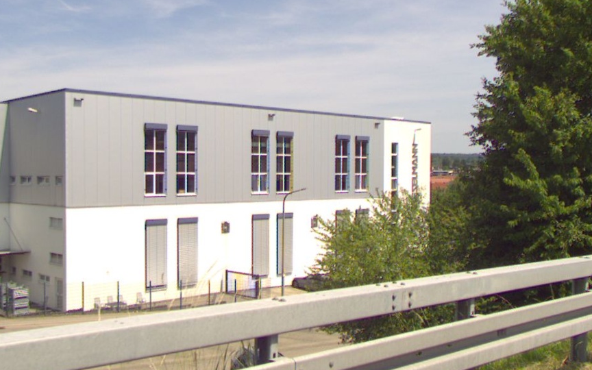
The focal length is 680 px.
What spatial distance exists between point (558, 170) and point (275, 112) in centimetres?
4173

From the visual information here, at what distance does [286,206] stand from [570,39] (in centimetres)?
4209

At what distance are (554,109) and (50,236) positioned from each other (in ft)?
123

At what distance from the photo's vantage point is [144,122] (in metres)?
50.0

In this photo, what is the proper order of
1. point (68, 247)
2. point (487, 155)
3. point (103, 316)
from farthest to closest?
point (68, 247) > point (103, 316) > point (487, 155)

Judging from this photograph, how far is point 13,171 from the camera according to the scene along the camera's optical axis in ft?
169

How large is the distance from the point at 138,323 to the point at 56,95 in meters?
17.4

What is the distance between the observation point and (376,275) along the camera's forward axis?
768 inches

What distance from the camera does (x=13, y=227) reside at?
5167 centimetres

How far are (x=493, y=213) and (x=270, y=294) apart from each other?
1423 inches

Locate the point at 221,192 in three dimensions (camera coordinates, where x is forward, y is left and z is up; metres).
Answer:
(55.67, 6.20, -0.61)

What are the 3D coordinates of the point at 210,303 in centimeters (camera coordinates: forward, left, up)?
(4760, 614, -802)

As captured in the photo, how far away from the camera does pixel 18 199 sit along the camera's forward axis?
167 ft

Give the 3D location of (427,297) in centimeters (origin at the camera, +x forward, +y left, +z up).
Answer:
(1948, -362, -303)

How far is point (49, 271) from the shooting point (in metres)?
47.2

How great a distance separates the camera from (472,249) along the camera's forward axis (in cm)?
2007

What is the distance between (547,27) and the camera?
68.9ft

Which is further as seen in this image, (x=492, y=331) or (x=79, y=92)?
(x=79, y=92)

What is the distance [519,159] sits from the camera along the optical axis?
823 inches

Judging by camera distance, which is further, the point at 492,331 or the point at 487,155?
the point at 487,155

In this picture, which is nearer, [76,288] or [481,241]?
[481,241]

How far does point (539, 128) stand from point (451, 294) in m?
5.39

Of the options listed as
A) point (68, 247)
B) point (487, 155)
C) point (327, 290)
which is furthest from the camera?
point (68, 247)
